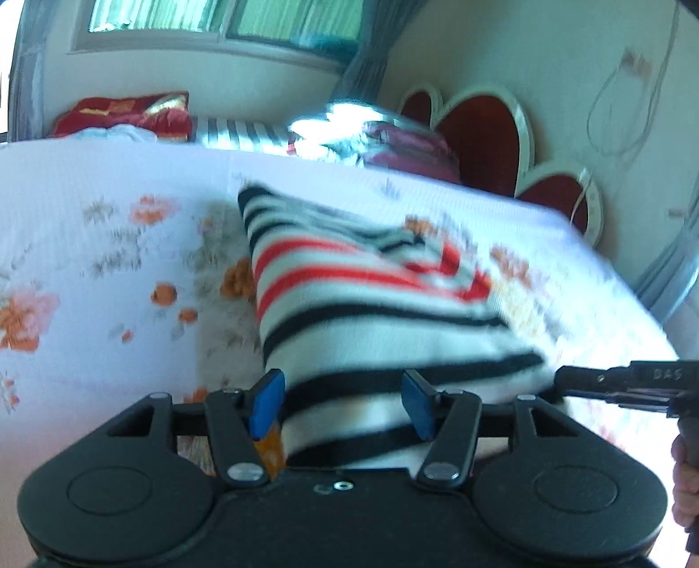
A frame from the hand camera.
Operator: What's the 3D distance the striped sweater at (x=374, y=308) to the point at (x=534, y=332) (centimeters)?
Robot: Estimated: 27.8cm.
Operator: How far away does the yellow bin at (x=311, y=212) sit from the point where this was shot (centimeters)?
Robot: There isn't a yellow bin in this view.
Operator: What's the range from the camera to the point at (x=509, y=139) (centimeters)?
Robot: The point at (x=509, y=139) sits about 121.3cm away.
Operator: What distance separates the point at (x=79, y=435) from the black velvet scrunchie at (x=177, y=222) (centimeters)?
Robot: This photo doesn't show any black velvet scrunchie.
